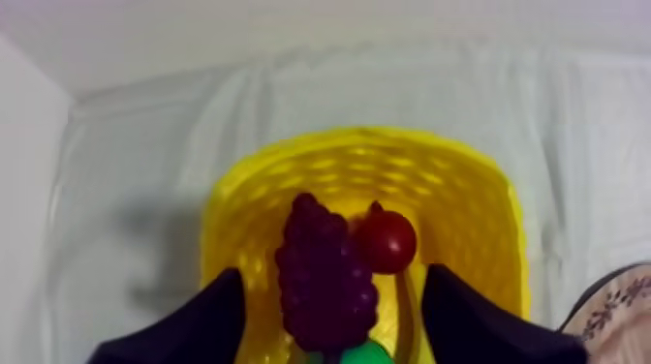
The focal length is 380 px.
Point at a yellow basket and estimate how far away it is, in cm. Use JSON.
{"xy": [466, 194], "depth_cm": 25.8}
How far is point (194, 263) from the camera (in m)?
0.340
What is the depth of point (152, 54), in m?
0.380
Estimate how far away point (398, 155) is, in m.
0.264
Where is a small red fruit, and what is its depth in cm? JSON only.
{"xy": [387, 241], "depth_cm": 28.1}
